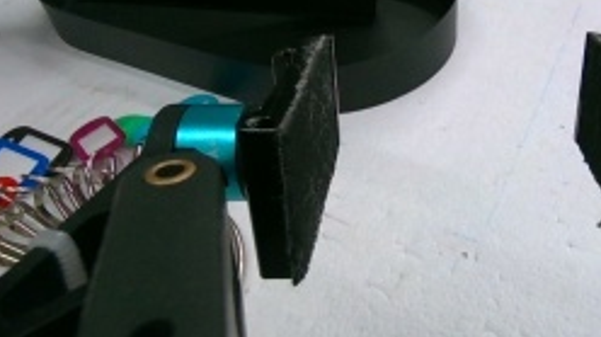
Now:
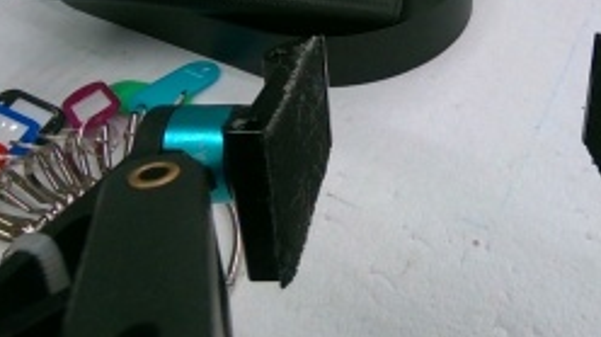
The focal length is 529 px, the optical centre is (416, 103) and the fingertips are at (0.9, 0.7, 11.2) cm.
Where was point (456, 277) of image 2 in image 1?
[447, 287]
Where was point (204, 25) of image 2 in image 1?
[203, 60]
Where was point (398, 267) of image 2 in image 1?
[392, 280]
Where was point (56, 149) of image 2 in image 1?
[66, 180]
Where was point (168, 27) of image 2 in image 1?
[168, 63]
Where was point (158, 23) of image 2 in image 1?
[159, 58]
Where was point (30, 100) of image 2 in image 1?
[39, 136]
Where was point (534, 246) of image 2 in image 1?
[519, 255]
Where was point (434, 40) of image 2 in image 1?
[421, 67]
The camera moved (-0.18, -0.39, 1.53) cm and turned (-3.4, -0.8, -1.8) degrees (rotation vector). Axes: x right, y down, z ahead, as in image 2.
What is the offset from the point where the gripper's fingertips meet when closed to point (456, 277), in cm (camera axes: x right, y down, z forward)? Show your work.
Match in image 1: (447, 287)
Lens distortion: small
Corrected for the turn = (447, 287) rotated by (3.4, 0.8, 1.8) degrees = (449, 254)
Disparity in y = 254 - 277 = -23 px
Pixels from centre = 254 - 103 = 151 px
Depth = (focal length · move down - pixels from centre · move ahead) / disparity = (529 · (-0.39) - 151 · 1.53) / (-23) = (-206.31 - 231.03) / (-23) = -437.34 / (-23) = 19.0 cm
Right of the camera = (x - centre x) · depth / focal length = (456 - 416) · 19.0 / 529 = 1.4 cm
Down from the camera = (y - centre y) · depth / focal length = (277 - 103) · 19.0 / 529 = 6.2 cm
Offset = (right, down, depth) - fingertips = (1.4, 6.2, 19.0) - (0.9, 0.7, 11.2) = (0.5, 5.5, 7.8) cm
Would the fingertips close on that exact spot? no
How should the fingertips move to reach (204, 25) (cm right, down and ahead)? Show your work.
Match in image 1: (203, 60)
Lens distortion: small
Corrected for the turn = (203, 60) rotated by (3.4, 0.8, 1.8) degrees = (212, 22)
Disparity in x = 212 - 204 = 8 px, too small to triangulate
Depth by eye ≈ 25.8 cm
Right of the camera = (x - centre x) · depth / focal length = (204 - 416) · 25.8 / 529 = -10.3 cm
Down from the camera = (y - centre y) · depth / focal length = (25 - 103) · 25.8 / 529 = -3.8 cm
Offset = (right, down, depth) - fingertips = (-10.3, -3.8, 25.8) - (0.9, 0.7, 11.2) = (-11.2, -4.5, 14.6) cm
Would the fingertips close on that exact spot? no
